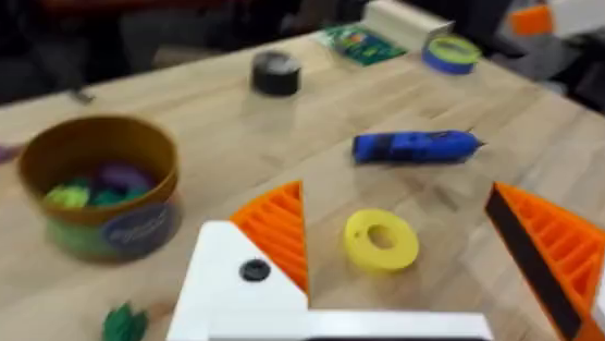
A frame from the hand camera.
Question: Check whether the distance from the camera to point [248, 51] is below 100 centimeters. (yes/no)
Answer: yes

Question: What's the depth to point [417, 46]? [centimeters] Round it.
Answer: about 94 centimeters

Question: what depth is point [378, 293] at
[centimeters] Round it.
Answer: about 43 centimeters

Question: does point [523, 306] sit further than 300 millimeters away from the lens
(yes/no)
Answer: yes

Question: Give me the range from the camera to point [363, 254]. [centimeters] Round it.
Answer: about 45 centimeters

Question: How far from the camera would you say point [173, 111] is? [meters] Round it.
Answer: about 0.61 meters

